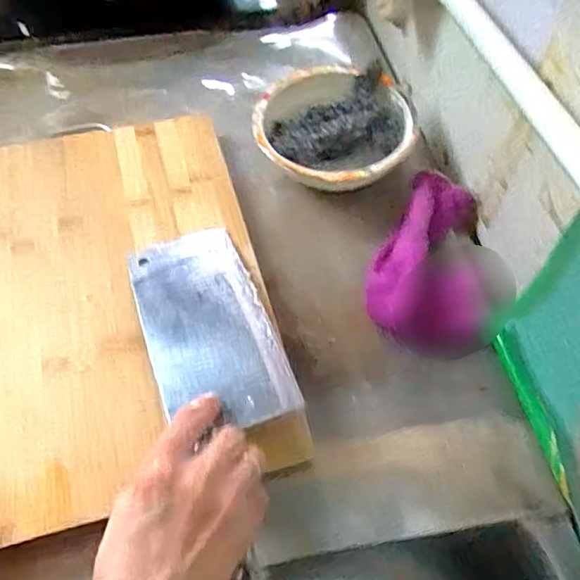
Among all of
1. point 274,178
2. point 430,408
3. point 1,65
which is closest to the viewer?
point 430,408

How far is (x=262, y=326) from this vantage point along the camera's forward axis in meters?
0.426

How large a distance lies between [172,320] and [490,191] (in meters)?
0.293

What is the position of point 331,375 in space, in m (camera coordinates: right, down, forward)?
(0.034, 0.069, 0.445)

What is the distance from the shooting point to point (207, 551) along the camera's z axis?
0.927 feet

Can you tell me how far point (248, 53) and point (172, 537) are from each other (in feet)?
1.988

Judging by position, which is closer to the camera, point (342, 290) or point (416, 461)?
point (416, 461)

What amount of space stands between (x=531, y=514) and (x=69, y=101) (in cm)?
64.1

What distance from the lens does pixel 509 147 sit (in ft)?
1.442

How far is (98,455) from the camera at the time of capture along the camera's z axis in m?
0.389

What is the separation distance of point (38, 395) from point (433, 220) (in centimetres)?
37.4

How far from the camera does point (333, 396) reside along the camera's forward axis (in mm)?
433

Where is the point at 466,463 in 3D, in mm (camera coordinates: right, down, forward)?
(128, 126, 402)

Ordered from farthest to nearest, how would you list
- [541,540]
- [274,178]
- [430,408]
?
[274,178], [430,408], [541,540]

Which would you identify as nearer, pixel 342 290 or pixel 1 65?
pixel 342 290

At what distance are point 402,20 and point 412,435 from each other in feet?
1.345

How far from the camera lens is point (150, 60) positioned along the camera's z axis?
68.1 cm

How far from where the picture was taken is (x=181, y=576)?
0.276 metres

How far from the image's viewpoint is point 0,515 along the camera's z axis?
365mm

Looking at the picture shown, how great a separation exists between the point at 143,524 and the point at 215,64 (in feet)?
1.851

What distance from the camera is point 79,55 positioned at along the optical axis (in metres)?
0.650

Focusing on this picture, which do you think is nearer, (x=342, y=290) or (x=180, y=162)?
(x=342, y=290)

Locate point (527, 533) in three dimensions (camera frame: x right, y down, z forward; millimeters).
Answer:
(163, 167, 379)
